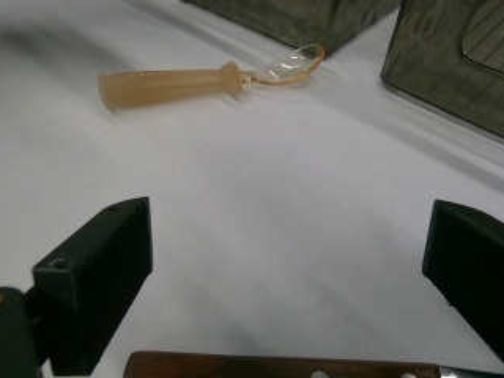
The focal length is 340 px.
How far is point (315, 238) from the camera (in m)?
0.143
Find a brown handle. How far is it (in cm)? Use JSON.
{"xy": [131, 90], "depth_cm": 19.2}
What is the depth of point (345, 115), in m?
0.187
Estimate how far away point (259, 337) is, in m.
0.120
